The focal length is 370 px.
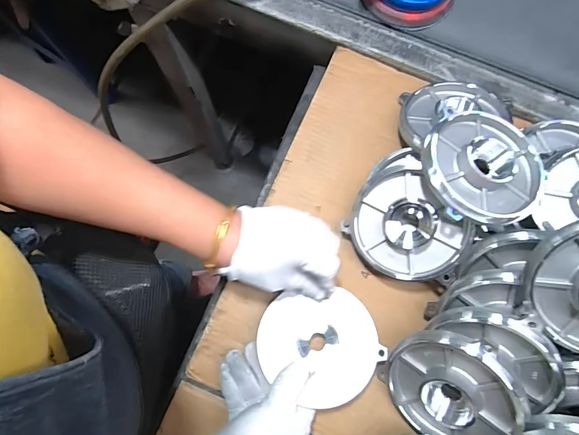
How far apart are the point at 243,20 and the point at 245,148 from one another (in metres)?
0.78

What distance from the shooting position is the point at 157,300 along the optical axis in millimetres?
356

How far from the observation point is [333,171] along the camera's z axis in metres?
0.41

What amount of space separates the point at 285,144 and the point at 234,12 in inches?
7.52

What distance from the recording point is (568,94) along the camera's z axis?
437mm

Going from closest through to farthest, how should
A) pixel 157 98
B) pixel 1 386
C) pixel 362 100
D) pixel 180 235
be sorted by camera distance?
pixel 1 386 < pixel 180 235 < pixel 362 100 < pixel 157 98

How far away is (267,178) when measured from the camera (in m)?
0.42

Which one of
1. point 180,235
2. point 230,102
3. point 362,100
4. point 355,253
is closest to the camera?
point 180,235

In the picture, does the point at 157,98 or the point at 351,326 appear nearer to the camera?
the point at 351,326

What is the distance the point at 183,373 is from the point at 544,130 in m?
0.46

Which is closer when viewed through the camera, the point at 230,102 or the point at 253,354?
the point at 253,354

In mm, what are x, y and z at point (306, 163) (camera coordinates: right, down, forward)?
(18, -60, 411)

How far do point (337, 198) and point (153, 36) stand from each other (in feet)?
1.44

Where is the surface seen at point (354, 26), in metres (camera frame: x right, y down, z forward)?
(0.077, -0.229, 0.442)

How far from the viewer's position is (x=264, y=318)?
1.179 ft

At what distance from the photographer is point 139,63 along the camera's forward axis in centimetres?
115.4

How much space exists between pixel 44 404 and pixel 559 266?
34.7 cm

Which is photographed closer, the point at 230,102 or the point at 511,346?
the point at 511,346

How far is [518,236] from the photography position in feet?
1.07

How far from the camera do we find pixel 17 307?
146 mm

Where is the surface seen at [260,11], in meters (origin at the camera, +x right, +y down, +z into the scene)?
(-0.035, -0.248, 0.445)

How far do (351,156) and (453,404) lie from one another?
0.857ft

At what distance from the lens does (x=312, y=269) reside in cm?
31.7
